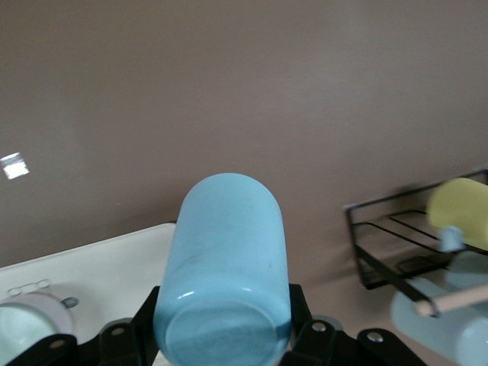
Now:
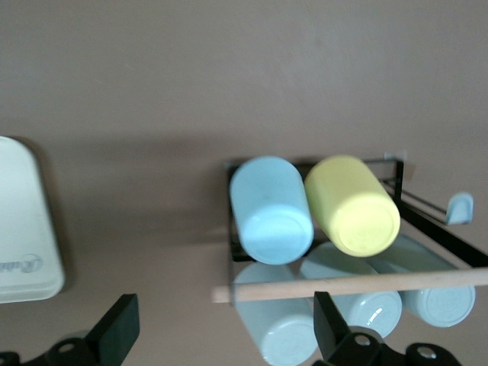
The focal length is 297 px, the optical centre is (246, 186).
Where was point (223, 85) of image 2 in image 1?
[333, 141]
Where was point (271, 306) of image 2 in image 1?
[449, 315]
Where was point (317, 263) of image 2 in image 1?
[462, 272]
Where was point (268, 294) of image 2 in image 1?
[459, 301]
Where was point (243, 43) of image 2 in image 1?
[343, 106]
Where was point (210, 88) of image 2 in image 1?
[323, 146]
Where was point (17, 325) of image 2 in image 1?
out of view
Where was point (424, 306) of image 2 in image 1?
out of view
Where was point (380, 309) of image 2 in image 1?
out of view
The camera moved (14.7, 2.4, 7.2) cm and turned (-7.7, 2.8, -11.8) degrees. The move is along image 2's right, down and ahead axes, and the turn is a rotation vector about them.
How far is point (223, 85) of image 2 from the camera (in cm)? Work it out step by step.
Match in image 1: (333, 141)
Lens distortion: small
Without the rotation = (333, 141) rotated by (7.7, -2.8, 11.8) degrees = (331, 118)
Parallax in x = 331 − 223 = 108 px
Pixels from centre = 331 − 246 = 85 px
Depth = (focal length × move right − pixels from centre × move ahead) ÷ parallax = (297 × 14.7 − 85 × 7.2) ÷ 108 = (4365.9 − 612) ÷ 108 = 3753.9 ÷ 108 = 34.8 cm
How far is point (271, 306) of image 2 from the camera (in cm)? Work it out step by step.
Match in image 1: (449, 315)
Lens distortion: small
Without the rotation = (449, 315) rotated by (7.7, -2.8, 11.8) degrees = (394, 301)
Parallax in x = 394 − 271 = 123 px
Pixels from centre = 394 − 246 = 148 px
Depth = (focal length × move right − pixels from centre × move ahead) ÷ parallax = (297 × 14.7 − 148 × 7.2) ÷ 123 = (4365.9 − 1065.6) ÷ 123 = 3300.3 ÷ 123 = 26.8 cm
